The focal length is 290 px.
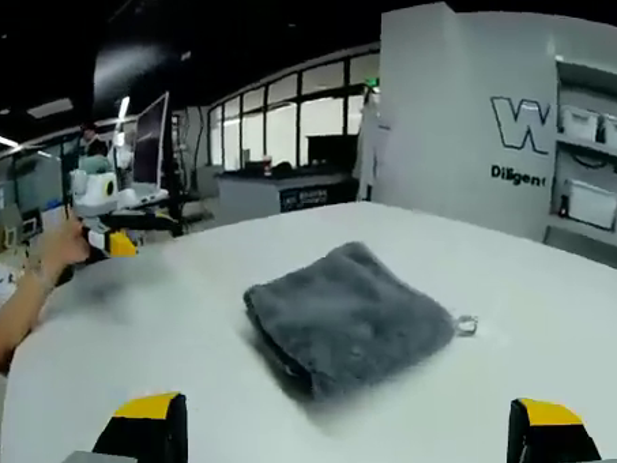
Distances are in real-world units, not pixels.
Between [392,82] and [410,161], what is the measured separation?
2.811 feet

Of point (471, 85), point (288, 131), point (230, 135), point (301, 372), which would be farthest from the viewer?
point (230, 135)

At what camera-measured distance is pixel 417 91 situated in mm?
2425

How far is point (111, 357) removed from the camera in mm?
269

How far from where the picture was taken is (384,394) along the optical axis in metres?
0.224

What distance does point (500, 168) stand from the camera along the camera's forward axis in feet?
6.745

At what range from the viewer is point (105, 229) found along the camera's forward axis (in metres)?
0.336

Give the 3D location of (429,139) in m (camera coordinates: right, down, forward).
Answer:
(1.107, -0.900, 2.454)

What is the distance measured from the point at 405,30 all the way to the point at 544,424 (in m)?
3.252

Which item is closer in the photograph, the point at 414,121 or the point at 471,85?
the point at 471,85

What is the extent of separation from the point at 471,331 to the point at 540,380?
4.41 inches

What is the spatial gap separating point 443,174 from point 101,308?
2.671m

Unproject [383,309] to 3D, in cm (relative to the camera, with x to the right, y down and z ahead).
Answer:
(7.3, 7.6, 26.8)

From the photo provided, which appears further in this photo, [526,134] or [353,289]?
[526,134]

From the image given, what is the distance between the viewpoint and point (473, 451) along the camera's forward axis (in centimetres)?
14.6

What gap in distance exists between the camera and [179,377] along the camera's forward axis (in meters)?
0.248

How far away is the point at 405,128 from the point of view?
2584 millimetres

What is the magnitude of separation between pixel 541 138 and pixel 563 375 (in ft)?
7.938

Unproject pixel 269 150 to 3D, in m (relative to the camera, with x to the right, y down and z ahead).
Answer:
(-0.745, -1.507, 5.170)

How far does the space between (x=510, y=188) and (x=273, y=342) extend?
2.524 meters

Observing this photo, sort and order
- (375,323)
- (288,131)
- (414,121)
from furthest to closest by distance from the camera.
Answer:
(288,131) → (414,121) → (375,323)

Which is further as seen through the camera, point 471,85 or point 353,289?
point 471,85

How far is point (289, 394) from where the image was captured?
0.232 metres
